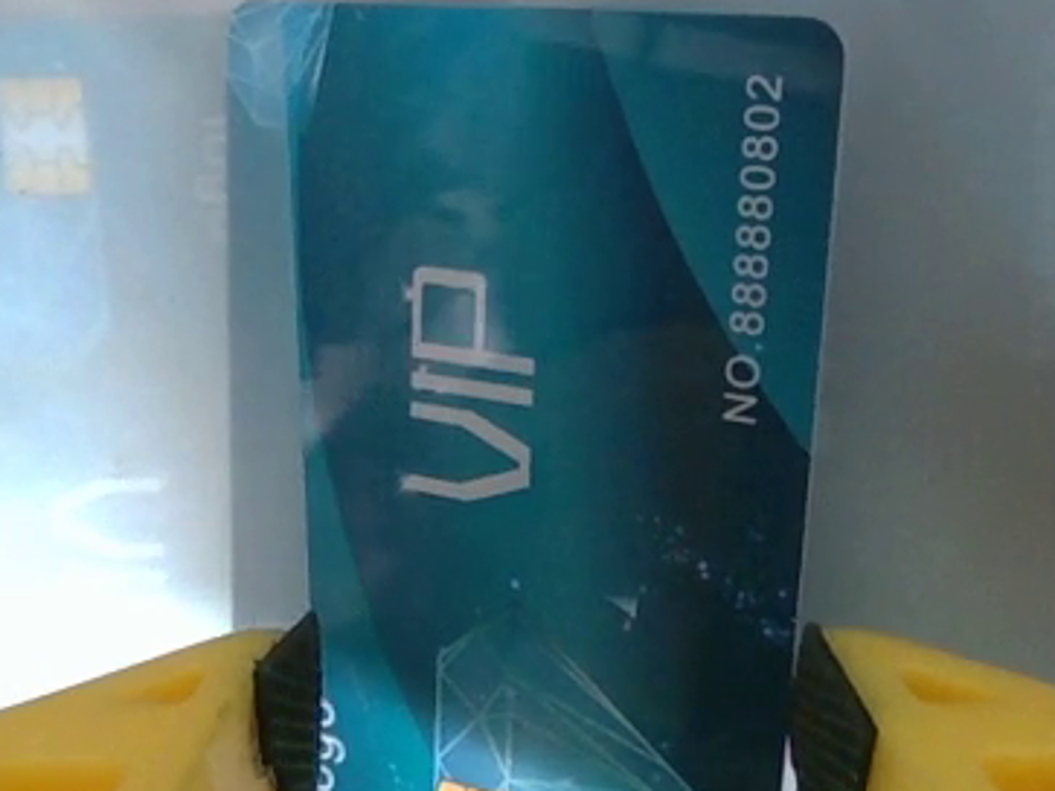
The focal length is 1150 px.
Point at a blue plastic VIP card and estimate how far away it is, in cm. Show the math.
Position in the image: (547, 388)
Edge pixels: (307, 468), (807, 481)
Size in the image = √((807 − 307)² + (481 − 468)²) = 500 px
Physical size ≈ 4.5 cm
Depth = focal length × physical size / size in the image = 1150 × 4.5 / 500 = 10.3 cm
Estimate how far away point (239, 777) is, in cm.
7.4
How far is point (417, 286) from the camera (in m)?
0.098
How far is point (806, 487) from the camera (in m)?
0.090
